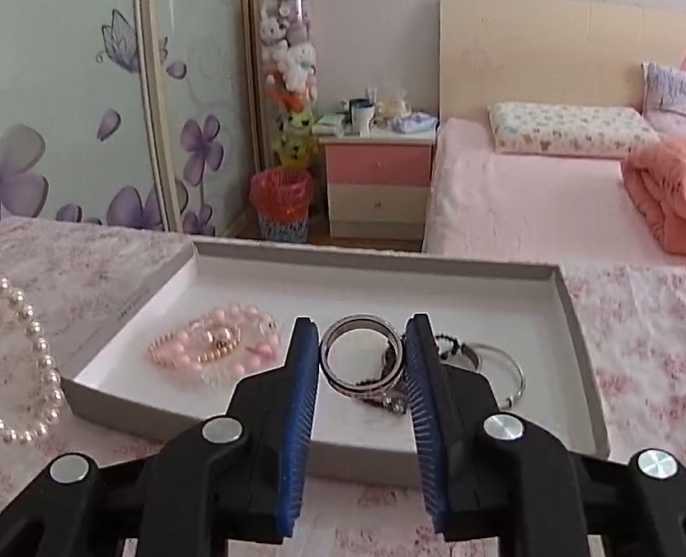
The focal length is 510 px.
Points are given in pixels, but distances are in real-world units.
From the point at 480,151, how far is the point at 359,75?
761 millimetres

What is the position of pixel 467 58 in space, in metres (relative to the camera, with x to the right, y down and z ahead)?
(0.526, -0.923, 1.964)

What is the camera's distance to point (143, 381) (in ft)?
1.097

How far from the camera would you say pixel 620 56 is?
179.9 cm

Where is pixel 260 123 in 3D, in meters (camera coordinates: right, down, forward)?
(-0.407, -0.744, 2.364)

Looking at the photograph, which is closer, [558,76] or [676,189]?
[676,189]

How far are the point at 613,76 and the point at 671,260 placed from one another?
1.230m

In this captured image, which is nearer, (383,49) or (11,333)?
(11,333)

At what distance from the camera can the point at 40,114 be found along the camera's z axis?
1.063 metres

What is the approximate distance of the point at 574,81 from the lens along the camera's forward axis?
74.69 inches

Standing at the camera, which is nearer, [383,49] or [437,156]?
[437,156]

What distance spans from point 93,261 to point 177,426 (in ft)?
0.991

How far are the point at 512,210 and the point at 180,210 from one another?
1.141 m

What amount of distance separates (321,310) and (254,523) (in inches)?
13.24

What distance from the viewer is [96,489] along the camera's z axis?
70 millimetres

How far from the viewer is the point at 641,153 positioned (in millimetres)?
1274

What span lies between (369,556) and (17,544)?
19.9cm

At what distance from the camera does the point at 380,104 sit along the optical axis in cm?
210.3

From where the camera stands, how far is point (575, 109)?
185.8cm

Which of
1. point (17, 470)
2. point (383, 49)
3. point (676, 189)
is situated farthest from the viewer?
point (383, 49)

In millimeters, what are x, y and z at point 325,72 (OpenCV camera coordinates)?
(-86, -933, 2190)

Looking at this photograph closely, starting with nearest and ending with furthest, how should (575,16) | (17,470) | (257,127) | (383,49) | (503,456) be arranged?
(503,456)
(17,470)
(575,16)
(383,49)
(257,127)

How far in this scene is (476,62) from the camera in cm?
196.3
